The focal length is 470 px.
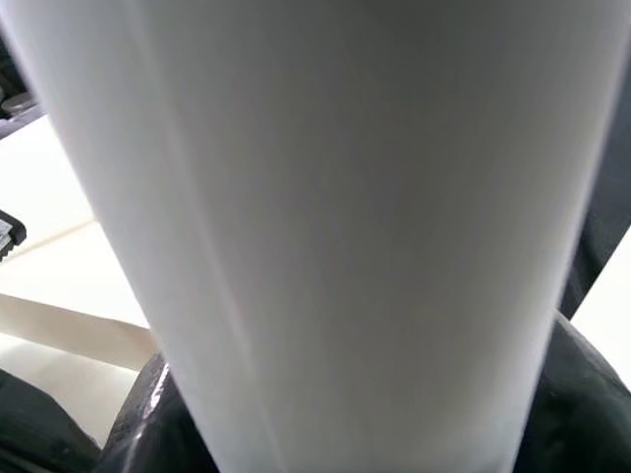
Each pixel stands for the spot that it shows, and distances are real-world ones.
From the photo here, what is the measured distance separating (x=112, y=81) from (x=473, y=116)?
0.112ft

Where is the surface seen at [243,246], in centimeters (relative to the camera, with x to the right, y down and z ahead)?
(-0.8, 0.1, 4.9)

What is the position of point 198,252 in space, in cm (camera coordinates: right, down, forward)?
(-1.3, 0.2, 5.1)

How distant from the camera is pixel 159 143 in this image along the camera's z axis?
4.5cm

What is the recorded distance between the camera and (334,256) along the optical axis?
1.90 inches

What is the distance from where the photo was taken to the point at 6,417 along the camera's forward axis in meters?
0.137

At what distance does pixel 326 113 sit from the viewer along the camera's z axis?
0.041 m

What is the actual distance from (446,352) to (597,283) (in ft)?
0.647

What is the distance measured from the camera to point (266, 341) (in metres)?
0.056

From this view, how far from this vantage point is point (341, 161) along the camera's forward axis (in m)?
0.043

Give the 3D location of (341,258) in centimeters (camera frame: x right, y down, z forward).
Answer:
(0.3, 0.2, 4.8)

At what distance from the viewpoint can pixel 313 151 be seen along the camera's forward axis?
0.042 m

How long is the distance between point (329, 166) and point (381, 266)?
13 mm

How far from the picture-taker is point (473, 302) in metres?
0.054

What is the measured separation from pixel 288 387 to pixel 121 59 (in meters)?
0.042

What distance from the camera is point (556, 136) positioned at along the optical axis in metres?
0.047

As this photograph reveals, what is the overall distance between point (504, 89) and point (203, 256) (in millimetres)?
35
